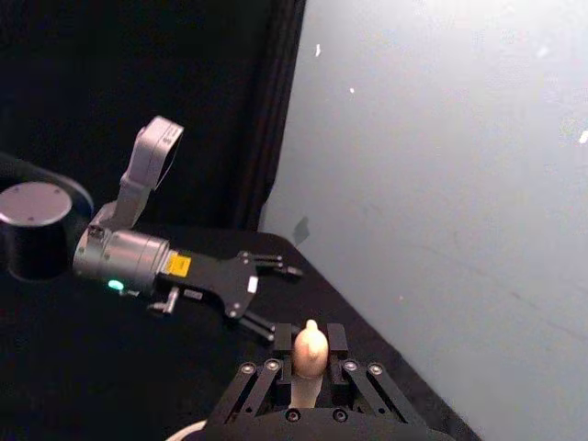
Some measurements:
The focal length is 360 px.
Which has the lower depth value, point column 374, row 186 or point column 572, row 367?
Point column 572, row 367

Which of the two, point column 150, row 240 or point column 177, row 41, is further from the camera?
Point column 177, row 41

For point column 74, row 201 and point column 359, row 18, whose distance to the camera is larger?
Point column 359, row 18

How far does point column 231, row 107 lie from the point of view of this shot?
~93.4 cm

how far is it point column 150, row 240 to point column 231, row 107
~65.9 cm

